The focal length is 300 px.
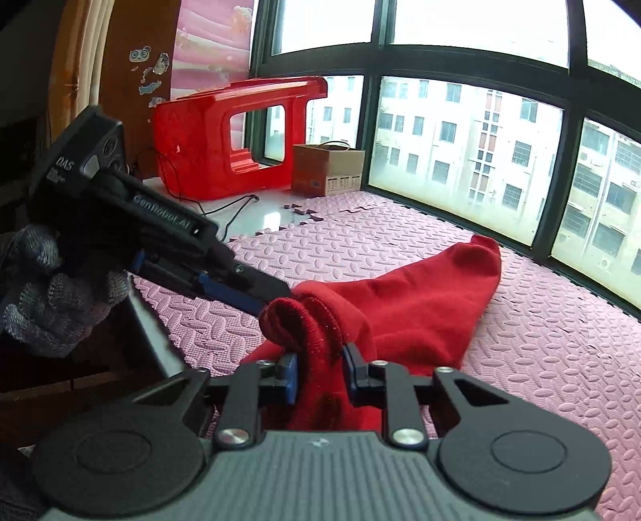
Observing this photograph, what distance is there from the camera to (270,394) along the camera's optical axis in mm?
93

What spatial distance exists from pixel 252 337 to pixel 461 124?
2.497 ft

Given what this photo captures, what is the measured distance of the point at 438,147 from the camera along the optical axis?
2.447 feet

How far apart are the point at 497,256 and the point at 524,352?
6.63 inches

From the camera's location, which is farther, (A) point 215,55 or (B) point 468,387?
(A) point 215,55

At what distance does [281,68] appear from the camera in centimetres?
101.4

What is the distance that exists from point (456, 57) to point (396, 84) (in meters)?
0.230

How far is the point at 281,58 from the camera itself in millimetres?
998

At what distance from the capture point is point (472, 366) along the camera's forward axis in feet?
0.931

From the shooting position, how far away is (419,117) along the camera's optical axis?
2.465ft

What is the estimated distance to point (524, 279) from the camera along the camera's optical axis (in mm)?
496

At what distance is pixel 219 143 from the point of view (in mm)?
665

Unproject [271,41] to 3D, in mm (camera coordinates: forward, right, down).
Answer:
(1006, -214, -1055)

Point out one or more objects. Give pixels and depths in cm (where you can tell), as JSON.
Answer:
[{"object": "red plastic stool", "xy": [236, 136]}, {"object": "black cable", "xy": [252, 196]}, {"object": "cardboard box", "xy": [329, 168], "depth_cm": 79.1}]

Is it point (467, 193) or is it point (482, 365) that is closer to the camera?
point (482, 365)

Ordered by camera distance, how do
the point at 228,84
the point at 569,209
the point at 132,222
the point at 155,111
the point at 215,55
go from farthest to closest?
1. the point at 228,84
2. the point at 215,55
3. the point at 155,111
4. the point at 569,209
5. the point at 132,222

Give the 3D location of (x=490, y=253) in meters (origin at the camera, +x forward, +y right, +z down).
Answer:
(0.418, 0.270, -0.040)

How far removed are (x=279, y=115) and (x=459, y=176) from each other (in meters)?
0.830
